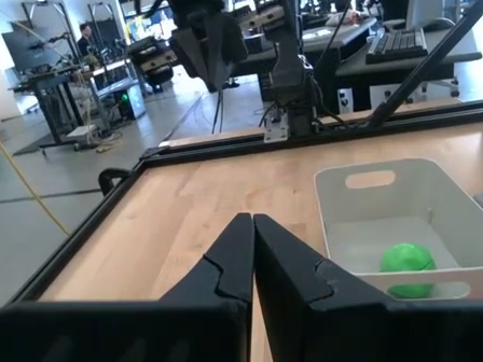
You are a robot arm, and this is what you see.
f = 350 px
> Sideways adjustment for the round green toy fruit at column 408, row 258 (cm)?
Right 16 centimeters
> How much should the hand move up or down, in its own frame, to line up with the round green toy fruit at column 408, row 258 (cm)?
Down 13 centimeters
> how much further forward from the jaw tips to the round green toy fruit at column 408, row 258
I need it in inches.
7 inches
